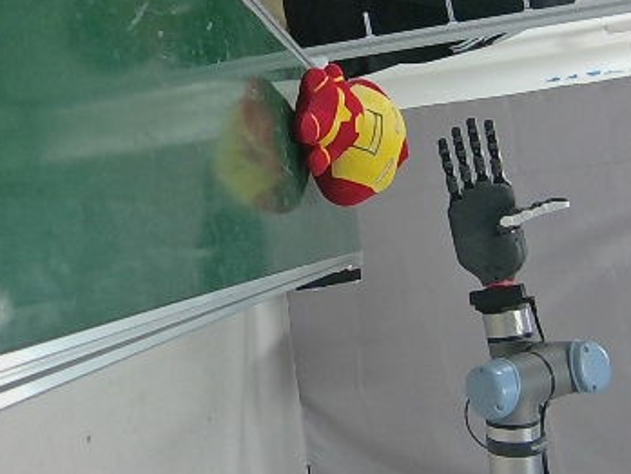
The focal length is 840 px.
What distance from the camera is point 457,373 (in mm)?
1718

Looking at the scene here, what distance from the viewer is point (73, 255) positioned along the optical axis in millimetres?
345

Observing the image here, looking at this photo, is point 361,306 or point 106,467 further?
point 361,306

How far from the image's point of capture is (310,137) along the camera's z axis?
0.927 m

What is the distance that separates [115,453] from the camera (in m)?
0.851

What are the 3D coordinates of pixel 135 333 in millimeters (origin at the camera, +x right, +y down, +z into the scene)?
(-87, 46, 406)

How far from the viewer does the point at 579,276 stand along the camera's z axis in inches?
64.97

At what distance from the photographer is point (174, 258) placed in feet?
1.554

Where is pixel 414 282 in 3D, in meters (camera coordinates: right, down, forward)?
(0.199, 0.090, 1.720)

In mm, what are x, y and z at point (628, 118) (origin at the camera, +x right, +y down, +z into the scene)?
(599, -227, 1616)

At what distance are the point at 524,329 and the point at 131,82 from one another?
98.3cm

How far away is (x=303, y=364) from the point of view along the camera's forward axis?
1.772m

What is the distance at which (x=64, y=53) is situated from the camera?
35.2 cm

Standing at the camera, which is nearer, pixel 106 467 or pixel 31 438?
pixel 31 438

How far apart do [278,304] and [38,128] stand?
1.361 m

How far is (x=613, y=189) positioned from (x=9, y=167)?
1497 millimetres

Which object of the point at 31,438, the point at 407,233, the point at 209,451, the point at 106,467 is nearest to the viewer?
the point at 31,438

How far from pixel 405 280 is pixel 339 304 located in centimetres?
14.4

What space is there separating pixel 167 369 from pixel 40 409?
0.994 feet

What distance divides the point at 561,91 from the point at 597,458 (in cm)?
70.7

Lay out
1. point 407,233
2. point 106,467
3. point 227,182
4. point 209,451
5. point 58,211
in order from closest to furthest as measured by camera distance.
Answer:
1. point 58,211
2. point 227,182
3. point 106,467
4. point 209,451
5. point 407,233

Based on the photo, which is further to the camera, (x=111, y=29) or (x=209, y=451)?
(x=209, y=451)

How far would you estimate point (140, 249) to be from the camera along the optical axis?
1.386 ft
